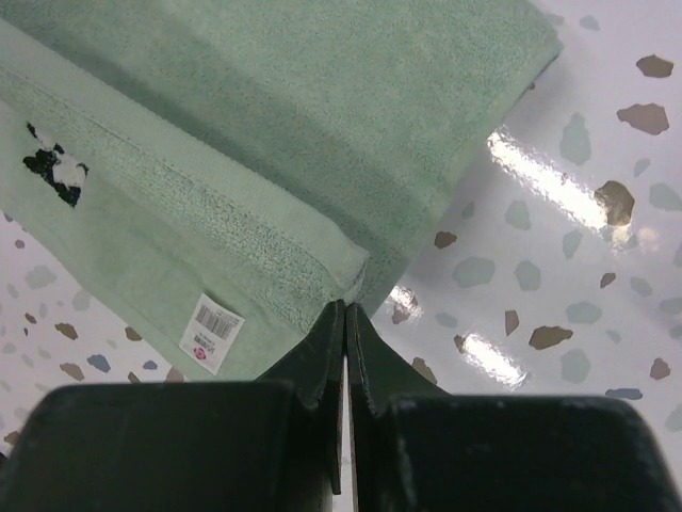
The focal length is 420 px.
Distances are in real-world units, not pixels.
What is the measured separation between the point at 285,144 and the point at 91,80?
89mm

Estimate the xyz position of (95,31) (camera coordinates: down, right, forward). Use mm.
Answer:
(-121, -134, 218)

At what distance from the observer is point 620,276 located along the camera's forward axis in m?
0.197

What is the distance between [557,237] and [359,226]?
9.6cm

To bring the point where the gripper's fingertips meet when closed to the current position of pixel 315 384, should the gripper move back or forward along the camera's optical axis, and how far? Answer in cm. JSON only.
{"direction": "back", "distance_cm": 7.2}

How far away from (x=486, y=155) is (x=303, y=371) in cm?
15.5

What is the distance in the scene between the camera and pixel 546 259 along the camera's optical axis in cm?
20.3

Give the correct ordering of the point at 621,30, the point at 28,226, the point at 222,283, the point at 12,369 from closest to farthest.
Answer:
the point at 621,30 < the point at 222,283 < the point at 28,226 < the point at 12,369

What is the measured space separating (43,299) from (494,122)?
30.9 cm

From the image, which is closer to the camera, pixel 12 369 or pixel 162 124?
pixel 162 124

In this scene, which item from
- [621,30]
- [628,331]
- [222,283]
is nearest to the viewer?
[621,30]

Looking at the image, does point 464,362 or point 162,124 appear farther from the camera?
point 464,362

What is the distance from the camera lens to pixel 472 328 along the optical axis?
21.9 cm

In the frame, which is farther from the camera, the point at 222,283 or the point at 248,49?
the point at 222,283

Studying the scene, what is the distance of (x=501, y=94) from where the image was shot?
175 millimetres

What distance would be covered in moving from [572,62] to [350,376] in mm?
177

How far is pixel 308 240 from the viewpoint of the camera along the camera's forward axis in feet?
0.513

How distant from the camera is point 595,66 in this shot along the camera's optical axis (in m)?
0.181

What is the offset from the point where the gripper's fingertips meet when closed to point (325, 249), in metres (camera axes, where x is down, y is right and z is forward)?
(-0.023, -0.007, 0.005)

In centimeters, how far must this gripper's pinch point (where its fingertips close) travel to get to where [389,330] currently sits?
8.7

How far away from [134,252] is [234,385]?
0.251 meters

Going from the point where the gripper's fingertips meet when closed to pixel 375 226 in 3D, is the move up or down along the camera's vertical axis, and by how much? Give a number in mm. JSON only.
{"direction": "up", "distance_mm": 34}

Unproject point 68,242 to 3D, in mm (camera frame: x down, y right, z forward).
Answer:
(-13, -179, 264)

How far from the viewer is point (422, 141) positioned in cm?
18.6

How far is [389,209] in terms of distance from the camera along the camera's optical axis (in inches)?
7.46

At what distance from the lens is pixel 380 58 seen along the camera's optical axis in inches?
7.46

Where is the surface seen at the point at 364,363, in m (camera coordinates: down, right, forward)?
(0.022, 0.003, 0.090)
